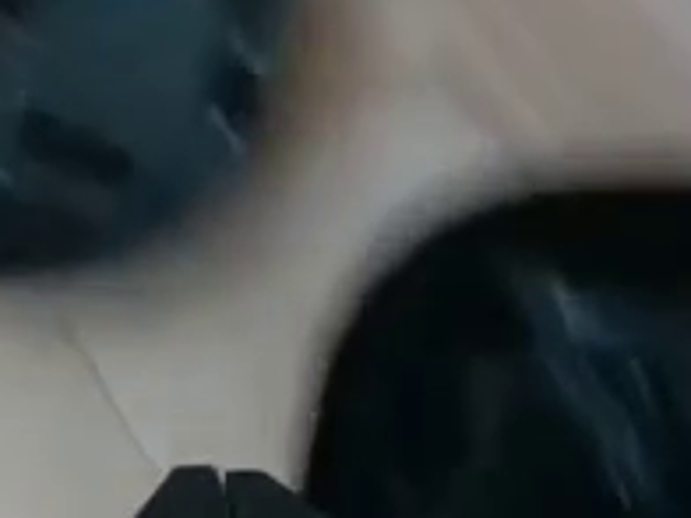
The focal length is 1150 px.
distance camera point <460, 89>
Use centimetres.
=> approx. 20 centimetres
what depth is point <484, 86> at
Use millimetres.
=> approx. 201 millimetres
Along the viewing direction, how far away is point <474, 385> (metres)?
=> approx. 0.17 metres
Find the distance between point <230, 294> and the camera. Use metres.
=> approx. 0.21 metres
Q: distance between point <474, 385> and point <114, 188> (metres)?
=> approx. 0.07 metres
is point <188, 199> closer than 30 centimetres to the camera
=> yes
